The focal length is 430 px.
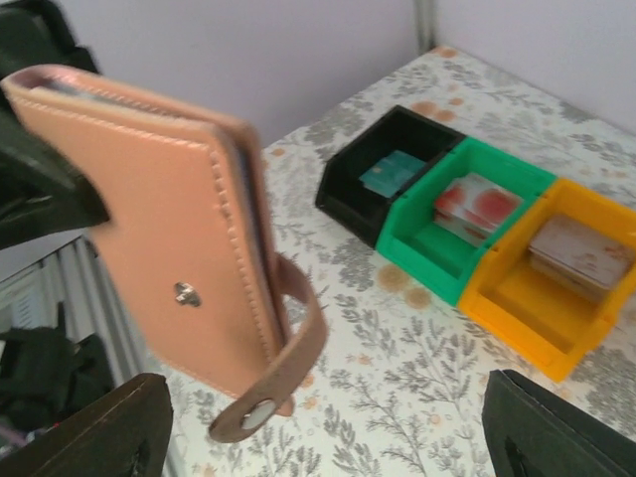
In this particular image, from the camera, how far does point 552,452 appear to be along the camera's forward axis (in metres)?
0.069

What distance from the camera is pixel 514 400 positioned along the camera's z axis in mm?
82

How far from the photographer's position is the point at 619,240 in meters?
0.443

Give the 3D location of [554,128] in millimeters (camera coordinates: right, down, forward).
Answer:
(343, -160, 614)

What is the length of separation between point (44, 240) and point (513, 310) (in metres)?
0.706

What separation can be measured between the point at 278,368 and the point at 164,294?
45 millimetres

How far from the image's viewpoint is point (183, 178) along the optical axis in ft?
0.280

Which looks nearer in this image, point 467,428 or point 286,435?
point 467,428

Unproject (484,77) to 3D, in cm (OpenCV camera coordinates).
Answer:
(28.2, -27.4, 72.0)

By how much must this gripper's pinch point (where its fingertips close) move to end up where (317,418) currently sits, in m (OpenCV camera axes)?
(-0.004, 0.158, 0.358)

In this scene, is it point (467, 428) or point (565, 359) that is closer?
point (565, 359)

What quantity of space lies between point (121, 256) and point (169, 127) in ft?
0.210

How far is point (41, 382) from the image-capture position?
407mm

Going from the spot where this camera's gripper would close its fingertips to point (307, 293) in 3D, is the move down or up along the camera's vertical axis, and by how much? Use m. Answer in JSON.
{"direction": "up", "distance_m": 0.020}

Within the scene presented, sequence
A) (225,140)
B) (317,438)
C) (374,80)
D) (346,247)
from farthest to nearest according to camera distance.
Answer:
1. (374,80)
2. (346,247)
3. (317,438)
4. (225,140)

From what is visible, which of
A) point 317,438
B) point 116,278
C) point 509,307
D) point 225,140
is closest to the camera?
point 225,140

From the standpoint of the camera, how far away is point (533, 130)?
621 mm

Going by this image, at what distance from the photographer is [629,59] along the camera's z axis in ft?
1.733

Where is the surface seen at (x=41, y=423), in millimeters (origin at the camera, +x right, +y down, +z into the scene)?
(-275, 184, 421)

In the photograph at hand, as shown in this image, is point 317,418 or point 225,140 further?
point 317,418

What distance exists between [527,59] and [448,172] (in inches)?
11.50

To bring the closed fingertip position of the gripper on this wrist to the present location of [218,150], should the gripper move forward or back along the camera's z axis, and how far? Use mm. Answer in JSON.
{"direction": "back", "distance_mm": 18}

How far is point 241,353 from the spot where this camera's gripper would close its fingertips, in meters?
0.036

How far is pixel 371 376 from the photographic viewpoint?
46.7 cm

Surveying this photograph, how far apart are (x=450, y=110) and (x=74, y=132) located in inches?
26.51

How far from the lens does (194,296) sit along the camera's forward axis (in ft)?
0.378

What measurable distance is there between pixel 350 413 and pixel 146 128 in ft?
1.394
